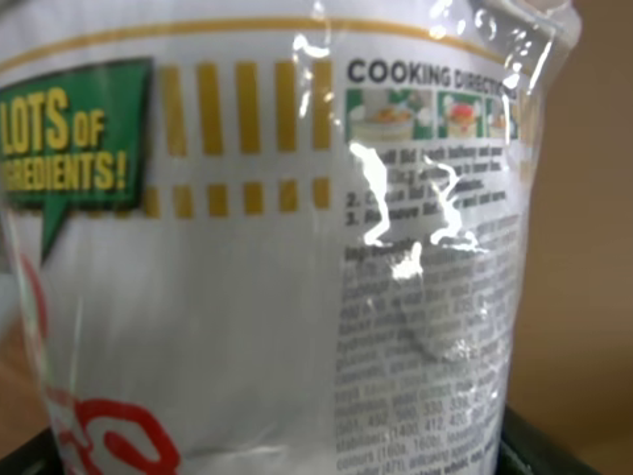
Query: How far is the point at (627, 399) from me, looking through this camera, in inches? Round it. Digits only.
Result: 37
Query: depth from camera for the point at (532, 339)
Measure in inches. Round it. Digits only.
Result: 33
Query: Tell which is farther away: the point at (24, 379) or the point at (600, 436).
Result: point at (600, 436)
Query: Checking: how far is the point at (600, 436) from the point at (532, 339), in inches? Round it. Digits only.
Result: 14
Query: Give the depth of the point at (543, 263) relative to the camera. Measure in inches. Round it. Digits only.
Result: 28
Query: What's the straight distance from the point at (504, 433) over to the point at (543, 263), in inches? Round it. Digits only.
Result: 29
